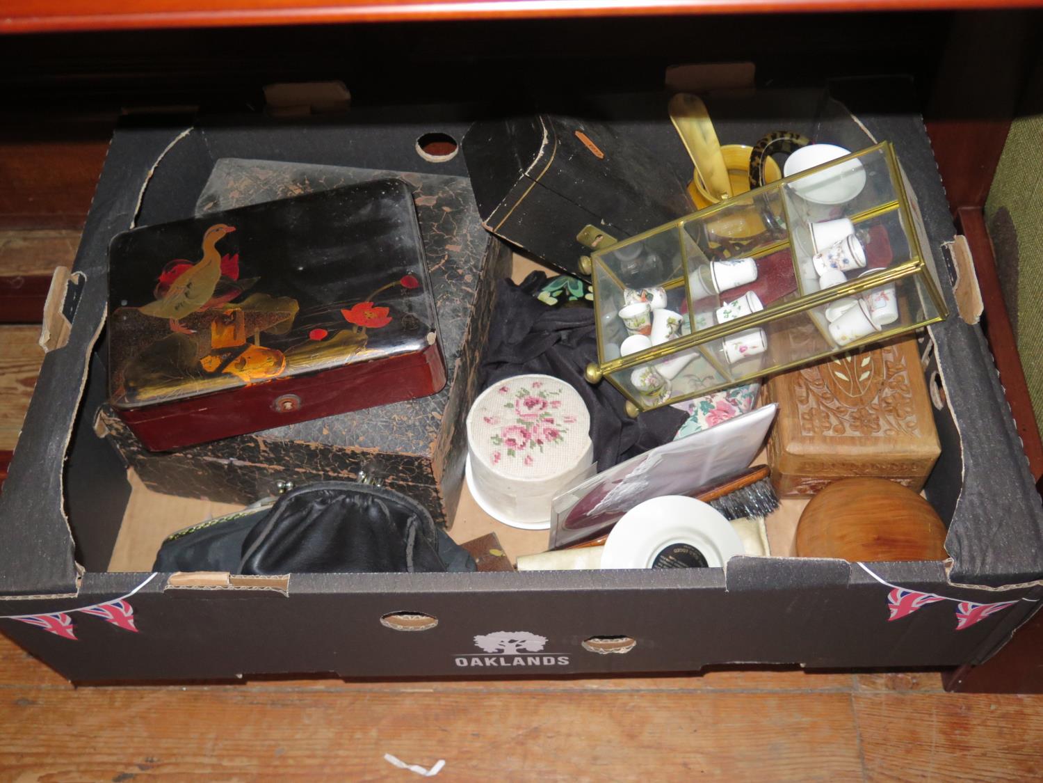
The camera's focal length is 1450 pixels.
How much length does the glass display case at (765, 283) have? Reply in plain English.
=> 199 millimeters end to end.
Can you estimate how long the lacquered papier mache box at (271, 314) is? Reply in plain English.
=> Around 192 millimeters long.
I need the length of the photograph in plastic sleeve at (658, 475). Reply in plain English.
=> I'd say 154 millimeters.
